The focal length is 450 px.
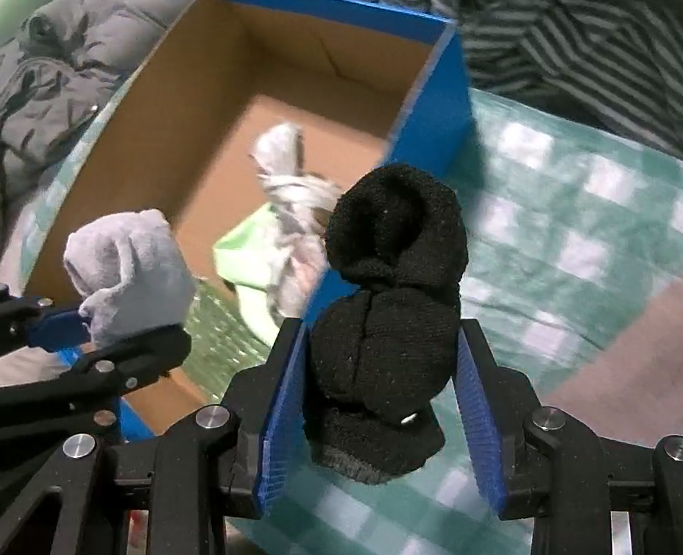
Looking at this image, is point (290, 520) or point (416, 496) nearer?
point (416, 496)

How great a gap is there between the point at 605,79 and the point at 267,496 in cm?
51.8

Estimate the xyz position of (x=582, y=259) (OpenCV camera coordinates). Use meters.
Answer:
(0.160, -0.009, 0.274)

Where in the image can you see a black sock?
(391, 288)

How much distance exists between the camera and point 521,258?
28.9 centimetres

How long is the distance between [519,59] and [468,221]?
0.281 metres

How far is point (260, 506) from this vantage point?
0.069 meters

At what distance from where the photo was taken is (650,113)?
1.309 feet

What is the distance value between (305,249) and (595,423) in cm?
21.5

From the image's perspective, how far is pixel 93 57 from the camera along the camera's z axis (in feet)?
2.582

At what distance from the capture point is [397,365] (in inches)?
4.20

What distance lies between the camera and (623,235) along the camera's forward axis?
0.870 feet

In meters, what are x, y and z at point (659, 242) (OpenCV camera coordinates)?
(0.216, -0.017, 0.254)

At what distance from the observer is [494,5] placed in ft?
1.344

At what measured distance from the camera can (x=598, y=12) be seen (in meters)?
0.354

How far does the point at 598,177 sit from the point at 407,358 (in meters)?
0.254

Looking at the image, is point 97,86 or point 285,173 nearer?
point 285,173

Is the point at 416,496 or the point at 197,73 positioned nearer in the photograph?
the point at 416,496
